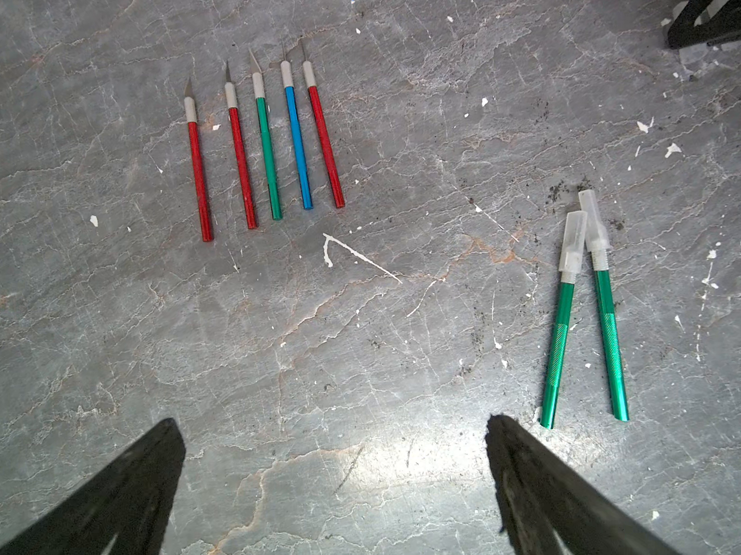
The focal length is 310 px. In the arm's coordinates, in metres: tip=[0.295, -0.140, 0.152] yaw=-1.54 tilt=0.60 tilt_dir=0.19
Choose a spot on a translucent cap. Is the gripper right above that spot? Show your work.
Translucent cap: at (597, 234)
Going straight down, the gripper lands at: (356, 361)
Offset right in the picture ≈ 0.167 m
Offset up in the picture ≈ 0.084 m
Picture right, in the arm's axes = (cos(yaw), sin(yaw)) = (cos(-1.54), sin(-1.54)) = (0.031, -1.000)
Picture up, in the arm's axes = (-sin(yaw), cos(yaw)) = (1.000, 0.031)
Move = offset right × picture right + offset up × picture up = 0.167 × (0.031, -1.000) + 0.084 × (1.000, 0.031) = (0.089, -0.164) m
New position = tip + move = (0.295, -0.140) + (0.089, -0.164) = (0.384, -0.304) m
Length of the move = √(0.089² + (-0.164)²) = 0.187 m
Lined up (within 0.02 m)? 0.187 ≥ 0.02, so no
